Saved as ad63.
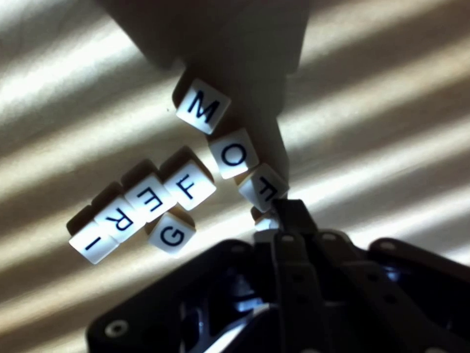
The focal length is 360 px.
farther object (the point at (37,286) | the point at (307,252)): the point at (37,286)
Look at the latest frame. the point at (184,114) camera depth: 15.6 centimetres
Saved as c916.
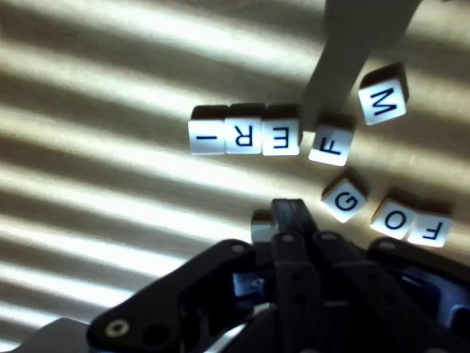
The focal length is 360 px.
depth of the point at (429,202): 19.4 centimetres
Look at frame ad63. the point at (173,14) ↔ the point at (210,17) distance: 1.5 centimetres
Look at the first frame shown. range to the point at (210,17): 14.9 centimetres
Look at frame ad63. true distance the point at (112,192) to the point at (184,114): 5.2 centimetres
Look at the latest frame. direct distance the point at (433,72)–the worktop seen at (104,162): 17.1 centimetres
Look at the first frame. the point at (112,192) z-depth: 17.1 centimetres
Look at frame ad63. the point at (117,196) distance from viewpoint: 16.9 centimetres
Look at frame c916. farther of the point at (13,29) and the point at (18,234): the point at (18,234)
